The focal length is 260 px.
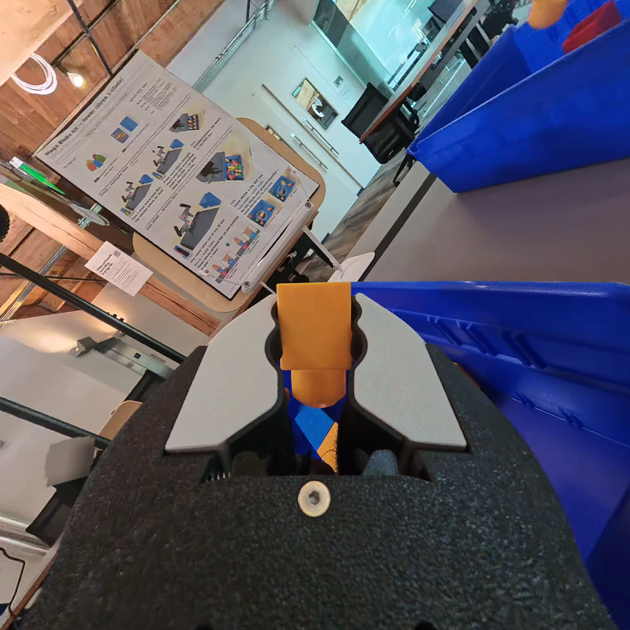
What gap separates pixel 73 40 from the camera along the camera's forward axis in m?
2.63

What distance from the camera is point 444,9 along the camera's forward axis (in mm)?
2773

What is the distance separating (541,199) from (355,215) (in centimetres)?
430.8

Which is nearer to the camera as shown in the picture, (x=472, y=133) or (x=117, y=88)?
(x=472, y=133)

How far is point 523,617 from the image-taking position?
3.7 cm

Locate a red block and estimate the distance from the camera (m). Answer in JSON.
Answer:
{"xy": [593, 24], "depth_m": 0.278}

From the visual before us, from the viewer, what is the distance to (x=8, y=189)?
2029 mm

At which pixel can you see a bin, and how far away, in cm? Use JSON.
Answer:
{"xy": [511, 327], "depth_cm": 11.6}

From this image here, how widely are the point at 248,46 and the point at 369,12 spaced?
6.486 feet

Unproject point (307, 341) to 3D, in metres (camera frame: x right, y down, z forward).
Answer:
(-0.003, 0.011, 0.115)

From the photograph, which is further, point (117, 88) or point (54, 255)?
point (54, 255)

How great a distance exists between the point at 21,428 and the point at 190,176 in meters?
5.48

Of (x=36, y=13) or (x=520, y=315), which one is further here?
(x=36, y=13)

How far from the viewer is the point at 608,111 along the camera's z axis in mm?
197

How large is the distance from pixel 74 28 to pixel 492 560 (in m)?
4.47

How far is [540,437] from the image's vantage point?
14.8cm

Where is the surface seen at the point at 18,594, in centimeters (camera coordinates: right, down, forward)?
(-390.5, 367.2, 347.8)

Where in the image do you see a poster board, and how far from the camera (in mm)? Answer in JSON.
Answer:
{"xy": [177, 170], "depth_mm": 492}

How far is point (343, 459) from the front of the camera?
0.21m

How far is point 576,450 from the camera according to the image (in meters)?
0.13
